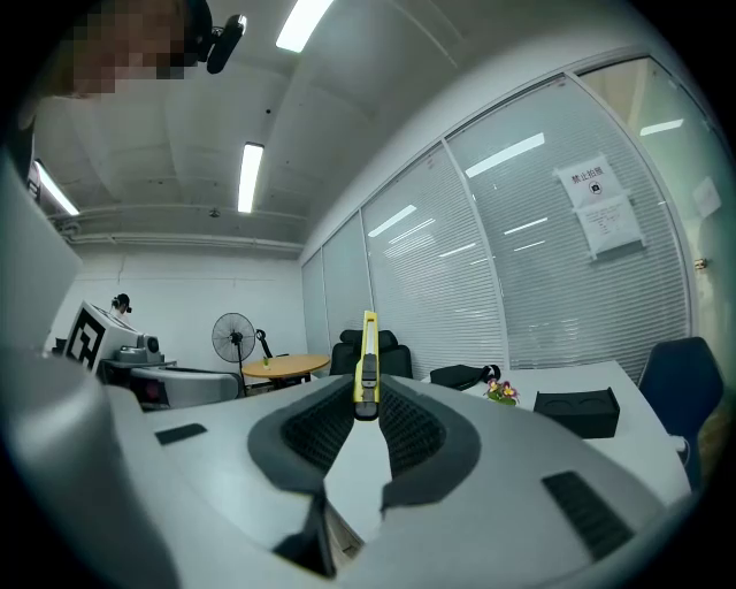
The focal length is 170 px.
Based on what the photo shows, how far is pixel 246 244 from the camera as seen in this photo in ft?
8.614

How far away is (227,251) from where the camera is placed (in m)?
2.801

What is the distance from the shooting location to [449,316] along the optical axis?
1.059 meters

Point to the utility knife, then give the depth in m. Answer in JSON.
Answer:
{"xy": [366, 357], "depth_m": 0.127}

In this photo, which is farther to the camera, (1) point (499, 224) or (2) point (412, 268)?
(2) point (412, 268)

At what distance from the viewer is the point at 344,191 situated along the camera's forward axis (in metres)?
2.095

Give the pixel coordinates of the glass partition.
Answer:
[506,266]

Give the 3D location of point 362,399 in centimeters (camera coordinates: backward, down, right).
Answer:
(-9.6, 6.5, -0.3)

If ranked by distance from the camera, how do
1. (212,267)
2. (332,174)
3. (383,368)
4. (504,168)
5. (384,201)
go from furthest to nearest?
1. (212,267)
2. (332,174)
3. (384,201)
4. (383,368)
5. (504,168)

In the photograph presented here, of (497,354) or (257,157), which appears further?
(257,157)

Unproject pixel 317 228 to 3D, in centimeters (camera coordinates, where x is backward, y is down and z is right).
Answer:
(-273.5, -106.9, -82.5)

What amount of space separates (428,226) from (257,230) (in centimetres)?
341.9

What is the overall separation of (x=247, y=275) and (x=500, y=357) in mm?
3795

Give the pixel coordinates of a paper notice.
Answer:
[602, 207]

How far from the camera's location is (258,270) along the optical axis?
307.6 centimetres

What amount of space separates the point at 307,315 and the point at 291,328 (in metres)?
0.429

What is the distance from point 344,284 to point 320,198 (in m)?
1.759

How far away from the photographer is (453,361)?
1017 mm

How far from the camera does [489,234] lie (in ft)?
2.780

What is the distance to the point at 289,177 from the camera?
2.474 m
